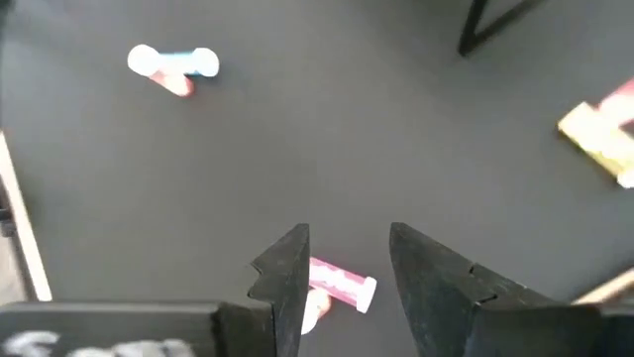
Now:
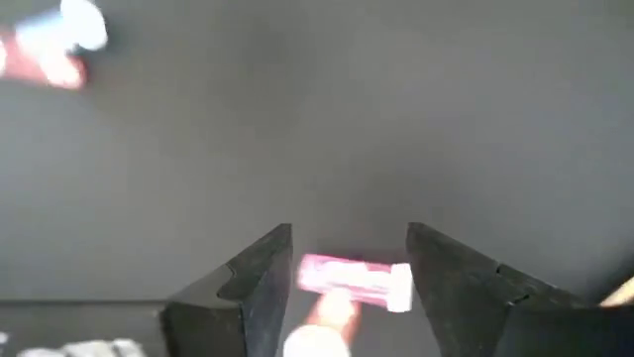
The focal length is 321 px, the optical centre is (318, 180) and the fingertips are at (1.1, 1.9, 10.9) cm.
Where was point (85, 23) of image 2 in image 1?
[205, 61]
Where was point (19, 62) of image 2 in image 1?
[158, 74]
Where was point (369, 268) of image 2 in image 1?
[347, 274]
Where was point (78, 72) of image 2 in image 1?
[188, 88]
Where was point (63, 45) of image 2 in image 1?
[187, 69]
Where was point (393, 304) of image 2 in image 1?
[359, 306]
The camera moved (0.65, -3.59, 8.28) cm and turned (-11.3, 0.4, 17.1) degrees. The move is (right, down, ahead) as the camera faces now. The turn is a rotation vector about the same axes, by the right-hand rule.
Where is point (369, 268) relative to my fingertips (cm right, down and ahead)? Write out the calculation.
Same point in image 1: (347, 274)
Lens distortion: small
With the camera's turn undone = (347, 274) rotated by (11.3, -0.4, -17.1) degrees = (360, 197)
Parallax in y = 197 − 268 = -71 px
Pixels from centre = 197 − 180 = 17 px
Depth = (focal length × move down − pixels from centre × move ahead) / parallax = (321 × (-3.59) − 17 × 8.28) / (-71) = (-1152.39 − 140.76) / (-71) = -1293.15 / (-71) = 18.2 cm
Right of the camera = (x − centre x) × depth / focal length = (369 − 318) × 18.2 / 321 = 2.9 cm
Down from the camera = (y − centre y) × depth / focal length = (268 − 180) × 18.2 / 321 = 5.0 cm
Offset = (right, down, depth) − fingertips = (2.9, 5.0, 18.2) − (1.1, 1.9, 10.9) = (1.8, 3.1, 7.3) cm
Is that point where the fingertips would close? no
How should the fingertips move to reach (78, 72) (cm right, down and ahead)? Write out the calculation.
Same point in image 1: (188, 88)
Lens distortion: small
With the camera's turn undone = (188, 88) rotated by (11.3, -0.4, -17.1) degrees = (144, 63)
Parallax in x = 144 − 78 = 66 px
Pixels from centre = 144 − 318 = -174 px
Depth = (focal length × move right − pixels from centre × move ahead) / parallax = (321 × 0.65 − (-174) × 8.28) / 66 = (208.65 − (-1440.72)) / 66 = 1649.37 / 66 = 25.0 cm
Right of the camera ≈ -19.0 cm
Down from the camera ≈ -8.5 cm
Offset = (right, down, depth) − fingertips = (-19.0, -8.5, 25.0) − (1.1, 1.9, 10.9) = (-20.1, -10.4, 14.1) cm
Is that point where the fingertips would close? no
